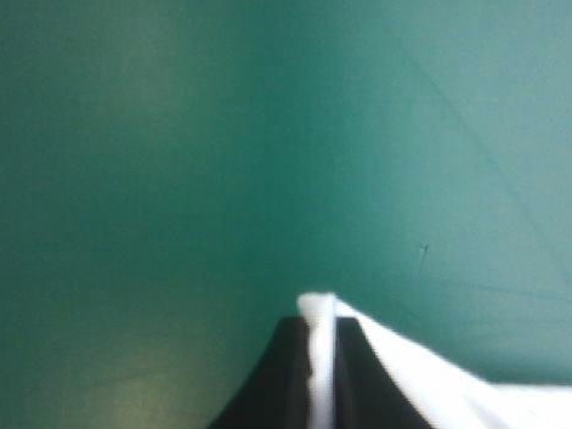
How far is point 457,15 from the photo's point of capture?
0.211m

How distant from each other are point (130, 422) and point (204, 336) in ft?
0.121

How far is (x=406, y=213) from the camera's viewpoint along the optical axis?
0.660ft

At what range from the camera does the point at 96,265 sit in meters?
0.220

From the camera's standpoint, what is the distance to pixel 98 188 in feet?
0.740

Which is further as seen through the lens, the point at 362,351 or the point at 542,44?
the point at 542,44

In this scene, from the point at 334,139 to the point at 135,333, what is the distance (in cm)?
9.7

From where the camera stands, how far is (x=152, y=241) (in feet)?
0.713

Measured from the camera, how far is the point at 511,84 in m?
0.203

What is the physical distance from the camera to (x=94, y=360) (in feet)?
0.699

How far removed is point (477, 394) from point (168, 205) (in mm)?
122

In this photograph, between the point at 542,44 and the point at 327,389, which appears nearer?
the point at 327,389

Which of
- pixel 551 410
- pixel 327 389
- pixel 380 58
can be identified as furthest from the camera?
pixel 380 58

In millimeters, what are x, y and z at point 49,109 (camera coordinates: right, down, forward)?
(-90, -40, 236)

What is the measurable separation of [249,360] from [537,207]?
10.7 centimetres

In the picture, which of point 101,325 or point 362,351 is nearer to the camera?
point 362,351

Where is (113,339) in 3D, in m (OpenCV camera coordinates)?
(-0.059, 0.043, 0.213)

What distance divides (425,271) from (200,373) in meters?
0.082

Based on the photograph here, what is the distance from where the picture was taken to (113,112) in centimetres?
23.0

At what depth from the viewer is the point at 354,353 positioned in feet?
0.325

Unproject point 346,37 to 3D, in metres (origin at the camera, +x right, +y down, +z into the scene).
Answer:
(0.022, -0.065, 0.218)

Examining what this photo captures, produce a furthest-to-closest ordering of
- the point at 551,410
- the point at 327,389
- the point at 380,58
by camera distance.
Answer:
the point at 380,58 > the point at 551,410 > the point at 327,389
